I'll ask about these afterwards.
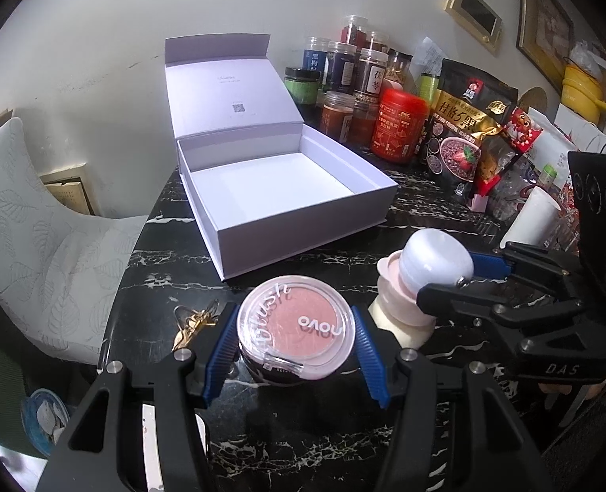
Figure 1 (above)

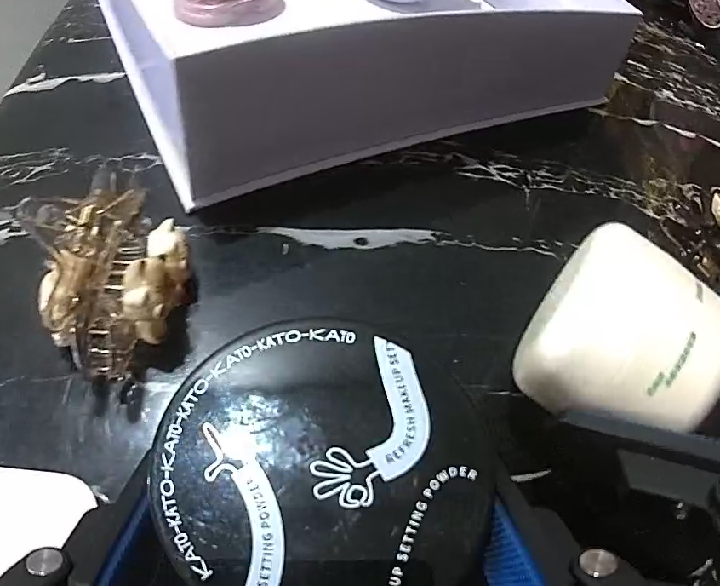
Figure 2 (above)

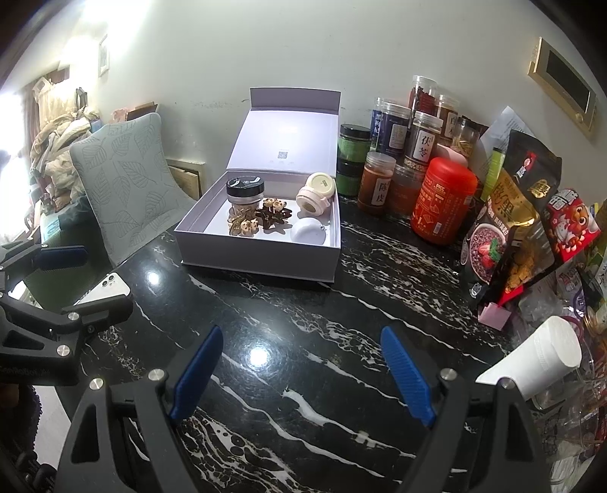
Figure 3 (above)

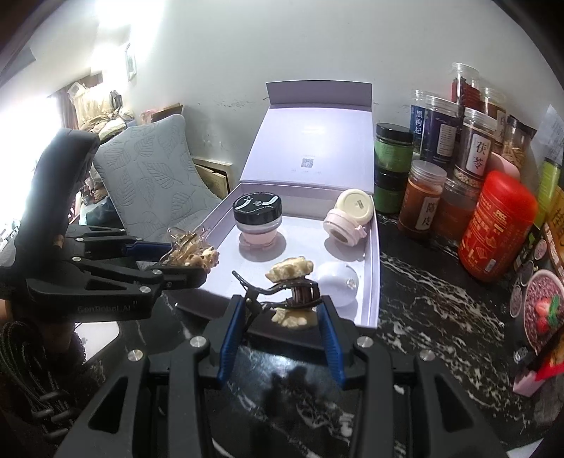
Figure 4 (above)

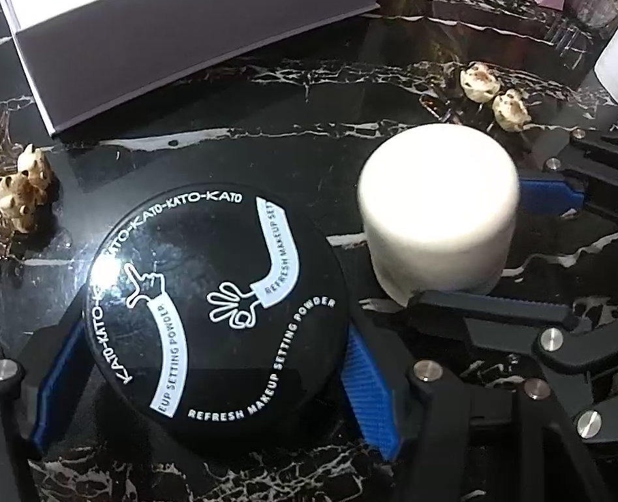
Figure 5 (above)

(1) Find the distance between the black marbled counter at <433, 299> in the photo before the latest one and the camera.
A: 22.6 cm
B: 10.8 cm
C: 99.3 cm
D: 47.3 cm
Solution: A
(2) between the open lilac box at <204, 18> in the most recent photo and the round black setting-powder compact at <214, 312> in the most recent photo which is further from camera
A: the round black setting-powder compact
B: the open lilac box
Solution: B
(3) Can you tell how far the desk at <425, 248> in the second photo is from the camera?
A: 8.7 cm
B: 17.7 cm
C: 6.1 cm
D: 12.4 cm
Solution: B
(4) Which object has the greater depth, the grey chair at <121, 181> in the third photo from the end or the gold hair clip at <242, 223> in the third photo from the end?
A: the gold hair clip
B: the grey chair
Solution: B
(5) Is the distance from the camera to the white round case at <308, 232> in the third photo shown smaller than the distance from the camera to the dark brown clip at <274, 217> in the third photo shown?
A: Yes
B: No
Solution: A
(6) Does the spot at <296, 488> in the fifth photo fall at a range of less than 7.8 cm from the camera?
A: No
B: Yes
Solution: A
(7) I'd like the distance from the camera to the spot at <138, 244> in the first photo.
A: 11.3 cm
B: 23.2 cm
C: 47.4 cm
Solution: B
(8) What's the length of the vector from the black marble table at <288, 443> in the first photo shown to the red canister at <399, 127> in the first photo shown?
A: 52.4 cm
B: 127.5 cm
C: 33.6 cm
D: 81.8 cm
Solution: A
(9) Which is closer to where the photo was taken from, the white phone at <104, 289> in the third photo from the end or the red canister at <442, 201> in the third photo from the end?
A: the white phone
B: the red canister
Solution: A
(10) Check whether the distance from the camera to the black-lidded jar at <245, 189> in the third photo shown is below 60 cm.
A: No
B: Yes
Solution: B
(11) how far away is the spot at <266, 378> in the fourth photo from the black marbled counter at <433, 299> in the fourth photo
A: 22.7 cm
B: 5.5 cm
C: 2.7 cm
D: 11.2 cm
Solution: A
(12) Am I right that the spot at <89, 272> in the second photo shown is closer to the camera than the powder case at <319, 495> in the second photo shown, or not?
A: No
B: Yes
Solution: A
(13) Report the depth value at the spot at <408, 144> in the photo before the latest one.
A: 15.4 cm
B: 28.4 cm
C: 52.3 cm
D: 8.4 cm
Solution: B
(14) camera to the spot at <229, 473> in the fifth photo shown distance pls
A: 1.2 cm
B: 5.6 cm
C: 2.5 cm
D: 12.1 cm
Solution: D
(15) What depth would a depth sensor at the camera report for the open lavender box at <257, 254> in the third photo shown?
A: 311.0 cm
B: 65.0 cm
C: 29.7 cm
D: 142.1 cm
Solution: C
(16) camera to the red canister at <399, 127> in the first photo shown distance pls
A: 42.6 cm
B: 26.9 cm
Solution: A
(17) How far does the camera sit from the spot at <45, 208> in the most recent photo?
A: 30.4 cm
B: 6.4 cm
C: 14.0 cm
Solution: C
